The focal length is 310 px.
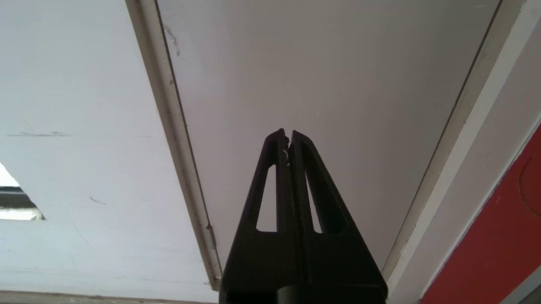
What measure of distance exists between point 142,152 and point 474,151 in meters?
0.646

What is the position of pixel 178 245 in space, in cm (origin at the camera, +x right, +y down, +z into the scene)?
(-25.9, 26.3, 86.0)

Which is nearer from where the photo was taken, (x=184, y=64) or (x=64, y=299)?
(x=184, y=64)

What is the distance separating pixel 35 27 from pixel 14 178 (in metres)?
0.431

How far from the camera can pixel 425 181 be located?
690 millimetres

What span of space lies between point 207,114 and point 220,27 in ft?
0.565

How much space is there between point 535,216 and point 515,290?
14.8cm

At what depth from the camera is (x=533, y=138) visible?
0.543 metres

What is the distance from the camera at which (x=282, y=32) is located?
1.613 feet

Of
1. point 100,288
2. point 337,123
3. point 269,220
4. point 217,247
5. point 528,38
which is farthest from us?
point 100,288

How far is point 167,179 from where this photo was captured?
0.685 m

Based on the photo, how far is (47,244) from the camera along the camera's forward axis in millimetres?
913

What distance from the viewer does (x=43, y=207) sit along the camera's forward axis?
0.789 meters

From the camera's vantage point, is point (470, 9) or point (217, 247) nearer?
point (470, 9)

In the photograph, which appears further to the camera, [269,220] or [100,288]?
[100,288]

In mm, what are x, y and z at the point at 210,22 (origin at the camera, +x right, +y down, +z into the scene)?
(-94, -205, 487)

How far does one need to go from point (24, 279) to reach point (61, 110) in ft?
2.900

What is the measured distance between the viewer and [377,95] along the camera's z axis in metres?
0.555

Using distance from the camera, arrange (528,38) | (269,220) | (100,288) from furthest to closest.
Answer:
(100,288), (269,220), (528,38)

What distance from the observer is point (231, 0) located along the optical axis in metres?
0.464

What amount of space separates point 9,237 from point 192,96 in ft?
2.636

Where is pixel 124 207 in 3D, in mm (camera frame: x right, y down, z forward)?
(-368, 140, 764)

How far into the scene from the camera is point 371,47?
1.644ft
